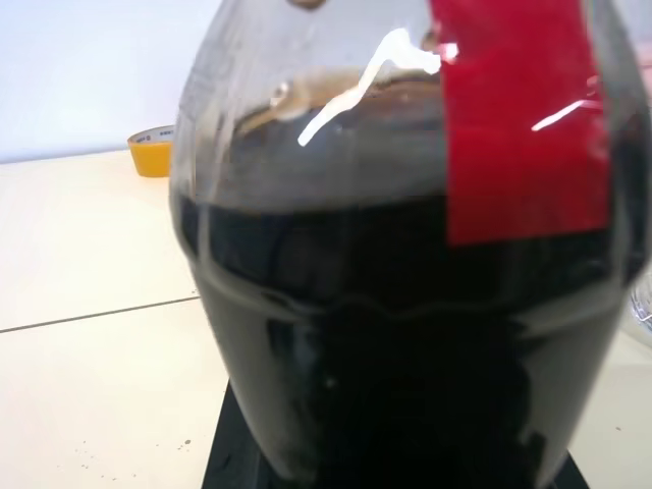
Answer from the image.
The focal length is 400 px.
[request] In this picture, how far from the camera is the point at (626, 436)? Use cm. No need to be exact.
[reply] 16 cm.
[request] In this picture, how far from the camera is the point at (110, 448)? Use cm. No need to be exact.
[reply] 16 cm.
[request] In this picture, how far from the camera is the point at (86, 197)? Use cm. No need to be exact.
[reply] 39 cm.
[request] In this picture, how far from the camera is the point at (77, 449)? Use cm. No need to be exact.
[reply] 16 cm.
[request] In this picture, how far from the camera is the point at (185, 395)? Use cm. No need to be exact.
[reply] 18 cm.
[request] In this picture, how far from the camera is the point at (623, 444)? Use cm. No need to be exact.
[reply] 15 cm.
